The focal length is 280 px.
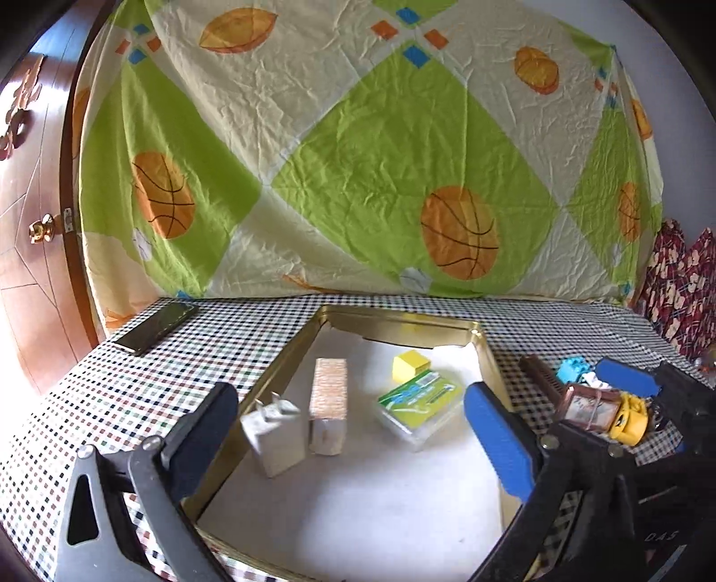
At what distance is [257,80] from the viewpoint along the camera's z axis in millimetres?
299

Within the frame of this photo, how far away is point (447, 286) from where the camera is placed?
1.549ft

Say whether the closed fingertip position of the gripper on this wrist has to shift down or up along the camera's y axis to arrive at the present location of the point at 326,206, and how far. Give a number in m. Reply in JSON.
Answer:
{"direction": "up", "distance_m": 0.188}

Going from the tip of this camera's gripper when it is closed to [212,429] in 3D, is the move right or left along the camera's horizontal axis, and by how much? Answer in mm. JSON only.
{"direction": "left", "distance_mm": 48}

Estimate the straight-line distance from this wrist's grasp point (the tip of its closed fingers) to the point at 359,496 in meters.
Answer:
0.098

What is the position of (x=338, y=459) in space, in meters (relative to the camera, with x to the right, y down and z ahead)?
(-0.009, 0.116, 0.184)

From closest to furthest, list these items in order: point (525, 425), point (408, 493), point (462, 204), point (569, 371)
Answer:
point (525, 425), point (408, 493), point (569, 371), point (462, 204)

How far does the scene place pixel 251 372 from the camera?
0.286m

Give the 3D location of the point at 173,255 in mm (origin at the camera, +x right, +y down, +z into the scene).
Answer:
(-305, -87, 397)

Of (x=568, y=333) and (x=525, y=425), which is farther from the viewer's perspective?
(x=568, y=333)

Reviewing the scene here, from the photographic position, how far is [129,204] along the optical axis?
35.8cm

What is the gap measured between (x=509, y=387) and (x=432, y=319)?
12.4 cm

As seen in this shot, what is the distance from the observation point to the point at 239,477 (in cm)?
15.6

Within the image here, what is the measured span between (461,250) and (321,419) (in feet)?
1.216

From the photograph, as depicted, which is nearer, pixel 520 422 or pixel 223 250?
pixel 520 422

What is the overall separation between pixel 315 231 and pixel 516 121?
0.420 meters

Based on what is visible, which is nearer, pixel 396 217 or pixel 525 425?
pixel 525 425

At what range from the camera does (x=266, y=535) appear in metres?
0.118

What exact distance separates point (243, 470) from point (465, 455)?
0.564 ft

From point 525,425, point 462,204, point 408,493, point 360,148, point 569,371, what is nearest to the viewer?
point 525,425

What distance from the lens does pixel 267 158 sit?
1.189 ft

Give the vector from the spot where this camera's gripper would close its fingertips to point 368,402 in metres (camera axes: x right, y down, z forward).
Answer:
(0.018, 0.056, 0.115)

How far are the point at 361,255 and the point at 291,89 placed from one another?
0.982ft

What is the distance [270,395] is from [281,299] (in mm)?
275

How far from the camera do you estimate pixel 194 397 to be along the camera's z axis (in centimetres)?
23.9

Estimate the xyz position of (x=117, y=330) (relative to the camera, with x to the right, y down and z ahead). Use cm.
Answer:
(-40.1, 4.2, 34.4)

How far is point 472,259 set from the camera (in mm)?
436
